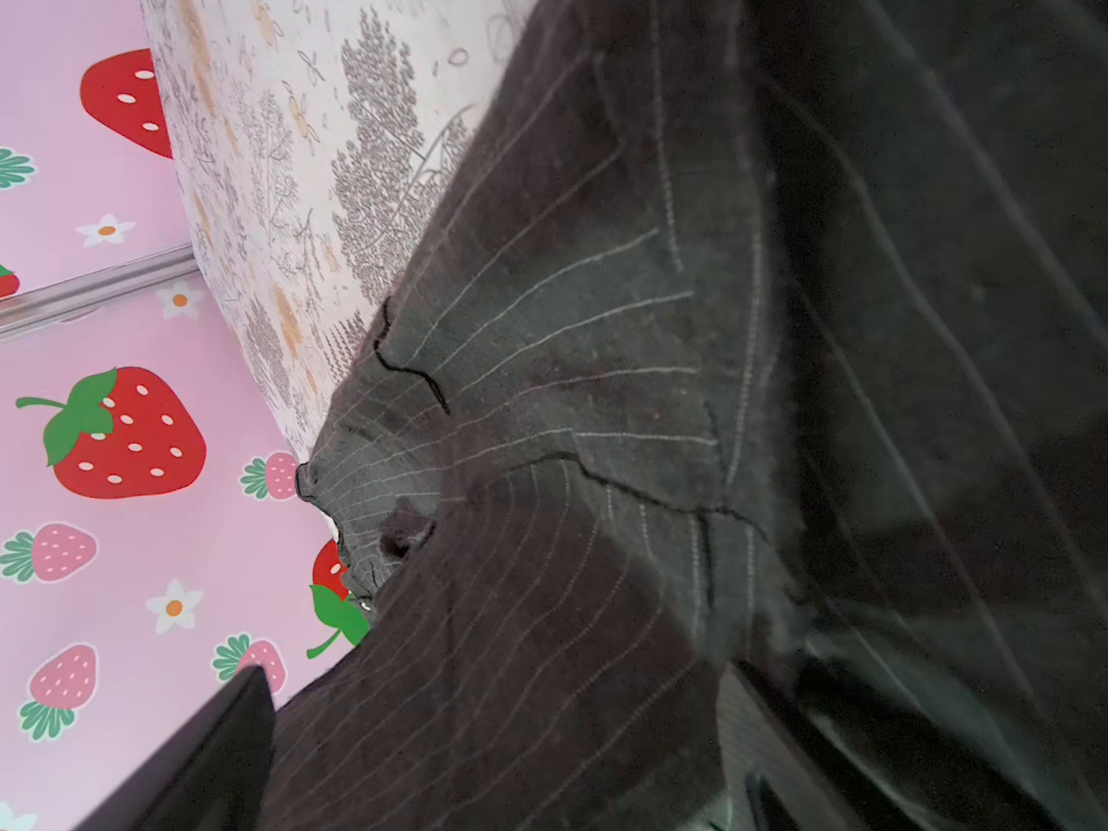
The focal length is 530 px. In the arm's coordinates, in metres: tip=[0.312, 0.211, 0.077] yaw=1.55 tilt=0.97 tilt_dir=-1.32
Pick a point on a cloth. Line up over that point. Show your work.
Cloth: at (820, 386)
Where the gripper would land: (670, 552)
Error right in the picture ≈ 0.012 m
Error up in the picture ≈ 0.049 m
Picture right, in the arm's axes = (cos(yaw), sin(yaw)) = (cos(1.55), sin(1.55)) = (0.021, 1.000)
Picture up, in the arm's axes = (-sin(yaw), cos(yaw)) = (-1.000, 0.021)
Move = error right * picture right + error up * picture up = 0.012 * (0.021, 1.000) + 0.049 * (-1.000, 0.021) = (-0.049, 0.013) m
Target = tip + move = (0.312, 0.211) + (-0.049, 0.013) = (0.263, 0.224) m
Length of the move = sqrt((-0.049)^2 + 0.013^2) = 0.051 m
Already lined up (within 0.02 m)? 0.051 >= 0.02, so no
